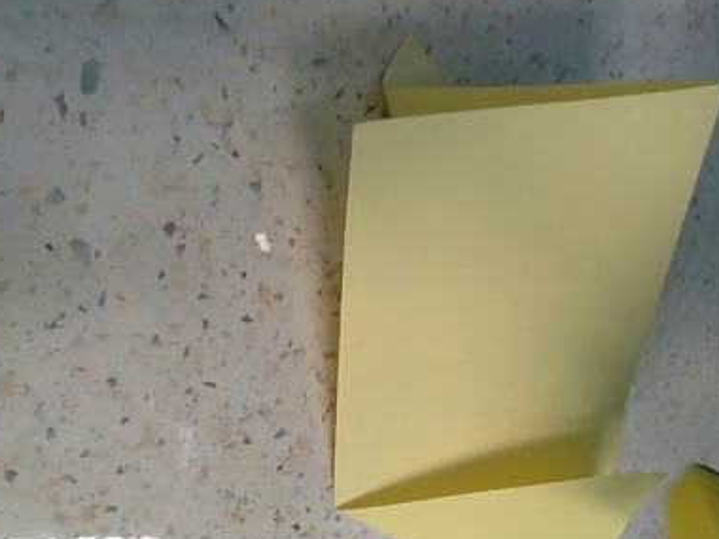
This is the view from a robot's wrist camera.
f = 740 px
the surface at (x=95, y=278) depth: 12.5 cm
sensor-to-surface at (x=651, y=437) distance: 29.4 cm
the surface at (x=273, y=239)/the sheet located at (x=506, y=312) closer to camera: The surface at (x=273, y=239)
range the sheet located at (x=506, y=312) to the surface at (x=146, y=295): 8.7 cm
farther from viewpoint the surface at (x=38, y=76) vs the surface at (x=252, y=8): The surface at (x=252, y=8)
